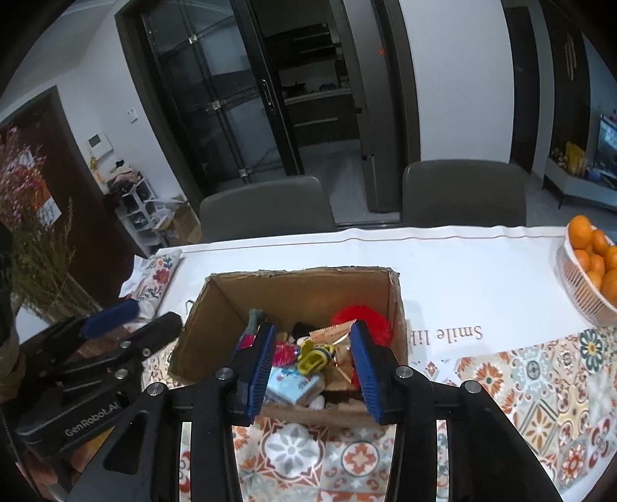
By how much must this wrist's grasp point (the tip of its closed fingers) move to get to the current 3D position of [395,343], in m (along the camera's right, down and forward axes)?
(0.082, 0.041, 0.090)

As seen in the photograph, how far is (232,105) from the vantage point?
110.9cm

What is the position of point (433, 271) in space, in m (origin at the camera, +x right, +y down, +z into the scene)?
(0.222, 0.009, 0.395)

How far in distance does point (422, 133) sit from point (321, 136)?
85.22 inches

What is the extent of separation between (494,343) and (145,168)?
2.035 metres

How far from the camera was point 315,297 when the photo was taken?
28.7cm

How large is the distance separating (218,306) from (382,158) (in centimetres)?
141.4

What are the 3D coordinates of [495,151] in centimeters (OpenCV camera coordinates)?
(101.6, -63.7, 91.0)

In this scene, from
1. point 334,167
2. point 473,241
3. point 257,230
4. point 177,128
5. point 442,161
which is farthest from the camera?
point 334,167

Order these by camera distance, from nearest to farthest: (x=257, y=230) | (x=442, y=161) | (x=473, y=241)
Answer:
(x=473, y=241)
(x=442, y=161)
(x=257, y=230)

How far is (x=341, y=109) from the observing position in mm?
2514

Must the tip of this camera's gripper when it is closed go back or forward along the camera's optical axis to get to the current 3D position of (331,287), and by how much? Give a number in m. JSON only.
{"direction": "forward", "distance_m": 0.140}

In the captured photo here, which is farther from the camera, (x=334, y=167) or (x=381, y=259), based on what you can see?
(x=334, y=167)

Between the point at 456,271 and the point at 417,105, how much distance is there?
961 mm

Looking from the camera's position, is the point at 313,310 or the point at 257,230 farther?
the point at 257,230

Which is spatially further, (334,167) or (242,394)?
(334,167)

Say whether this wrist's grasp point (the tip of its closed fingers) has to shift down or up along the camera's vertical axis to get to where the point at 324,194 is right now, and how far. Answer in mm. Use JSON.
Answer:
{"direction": "up", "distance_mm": 194}

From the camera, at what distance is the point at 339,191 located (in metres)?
2.063

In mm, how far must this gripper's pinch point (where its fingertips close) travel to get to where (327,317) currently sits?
187

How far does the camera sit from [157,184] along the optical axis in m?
1.443

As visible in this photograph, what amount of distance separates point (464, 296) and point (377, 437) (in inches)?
10.36

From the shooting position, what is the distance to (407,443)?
0.158 ft

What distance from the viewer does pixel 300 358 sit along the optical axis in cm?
22.5

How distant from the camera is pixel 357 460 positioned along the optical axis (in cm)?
22.2

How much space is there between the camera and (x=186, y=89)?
1.018 meters

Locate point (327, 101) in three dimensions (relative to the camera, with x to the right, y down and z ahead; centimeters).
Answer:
(19.9, -206.1, 246.3)

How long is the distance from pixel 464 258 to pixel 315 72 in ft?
10.984
